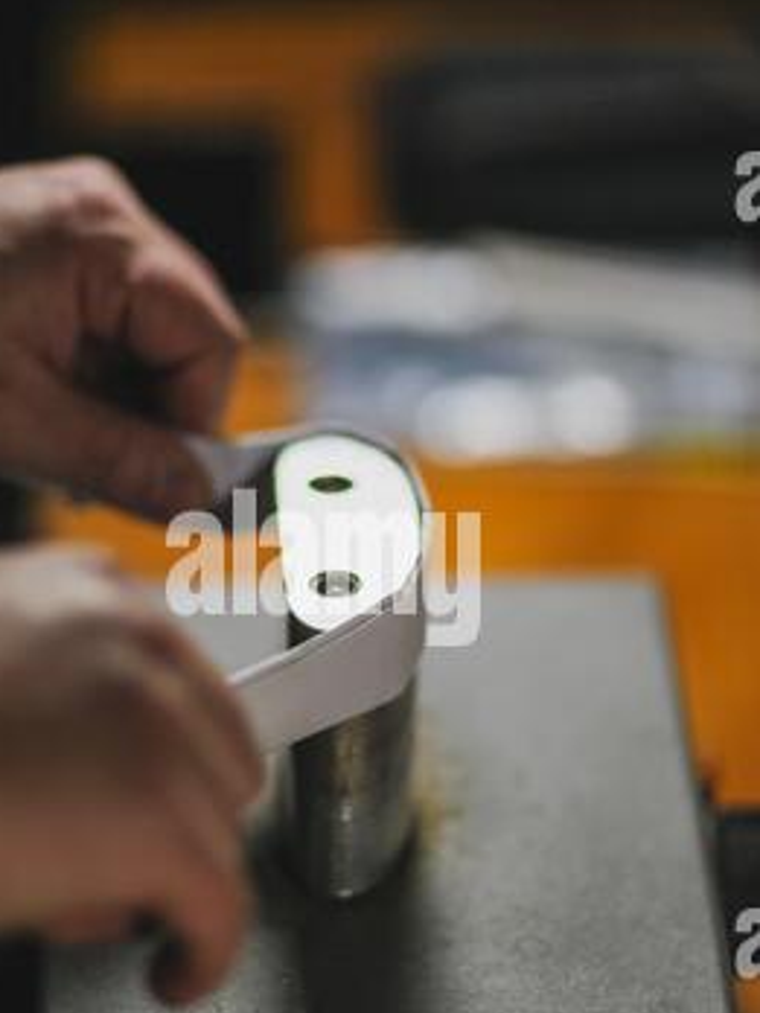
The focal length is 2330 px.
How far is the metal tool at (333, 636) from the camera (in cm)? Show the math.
Edges: (301, 430), (372, 890)
Actual size parallel to the image plane ≈ 13.1 cm
Size in the image = √((372 − 301)² + (890 − 430)²) = 465 px
Depth = focal length × actual size ÷ size in the image = 2330 × 13.1 ÷ 465 = 65.6 cm
